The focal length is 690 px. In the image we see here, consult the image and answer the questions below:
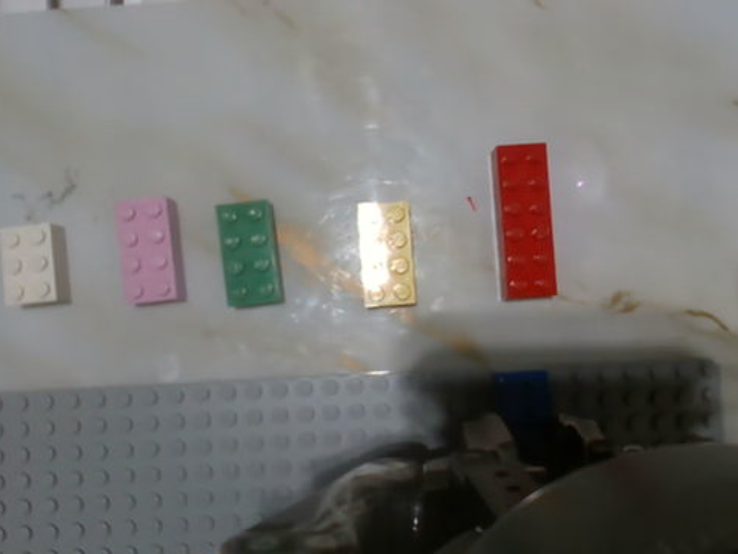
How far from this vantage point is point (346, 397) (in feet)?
0.727

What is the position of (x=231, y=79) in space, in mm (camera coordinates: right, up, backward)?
(-44, 64, -229)

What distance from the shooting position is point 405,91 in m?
0.228

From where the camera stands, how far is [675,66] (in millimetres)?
226

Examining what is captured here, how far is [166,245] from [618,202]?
144mm

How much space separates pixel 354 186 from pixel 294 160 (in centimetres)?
2.1

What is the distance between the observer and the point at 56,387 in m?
0.225

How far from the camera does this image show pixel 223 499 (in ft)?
0.724

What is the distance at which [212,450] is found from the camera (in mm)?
222

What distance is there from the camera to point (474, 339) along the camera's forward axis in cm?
22.2

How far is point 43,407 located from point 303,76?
0.435 ft

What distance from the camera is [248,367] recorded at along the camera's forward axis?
0.734 ft

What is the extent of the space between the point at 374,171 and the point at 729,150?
0.383ft

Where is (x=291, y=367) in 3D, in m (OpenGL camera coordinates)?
(-0.025, -0.029, -0.223)

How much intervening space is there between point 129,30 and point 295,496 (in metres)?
0.159

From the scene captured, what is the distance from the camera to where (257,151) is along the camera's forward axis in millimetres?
228

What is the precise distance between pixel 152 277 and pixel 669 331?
16.4 centimetres

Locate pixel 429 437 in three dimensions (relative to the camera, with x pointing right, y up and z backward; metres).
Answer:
(0.019, -0.051, -0.220)
